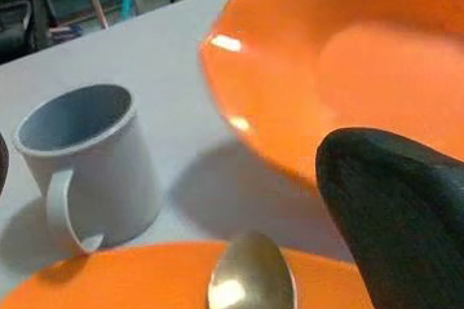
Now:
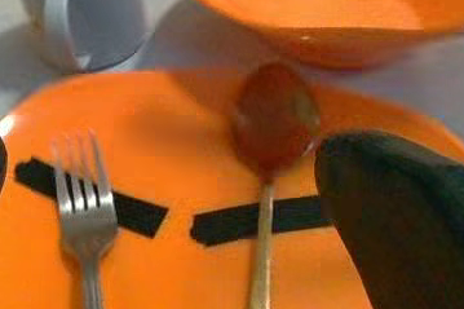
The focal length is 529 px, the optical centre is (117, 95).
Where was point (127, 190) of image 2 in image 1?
out of view
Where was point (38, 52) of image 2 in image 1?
[32, 228]
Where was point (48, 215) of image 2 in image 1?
out of view
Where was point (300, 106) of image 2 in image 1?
[275, 280]
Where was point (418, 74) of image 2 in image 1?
hidden
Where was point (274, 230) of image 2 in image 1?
out of view
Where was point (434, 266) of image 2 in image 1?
on the gripper
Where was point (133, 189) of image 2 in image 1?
out of view
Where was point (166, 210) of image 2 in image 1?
out of view
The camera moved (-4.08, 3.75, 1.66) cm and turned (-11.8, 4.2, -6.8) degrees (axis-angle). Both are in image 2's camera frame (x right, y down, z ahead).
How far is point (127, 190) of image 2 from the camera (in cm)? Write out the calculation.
Same point in image 1: out of view, so can't triangulate
Estimated depth ≈ 25.6 cm
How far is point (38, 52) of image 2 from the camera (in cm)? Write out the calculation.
Same point in image 1: (32, 228)
Lens distortion: small
With the camera's turn undone = (32, 228) rotated by (11.8, -4.2, 6.8) degrees = (-14, 105)
Disparity in y = 105 - 52 = 53 px
Pixels from centre = 105 - 95 = 10 px
Depth = (focal length × move down - pixels from centre × move ahead) / disparity = (529 × 3.75 - 10 × 1.66) / 53 = (1983.75 - 16.6) / 53 = 1967.15 / 53 = 37.1 cm
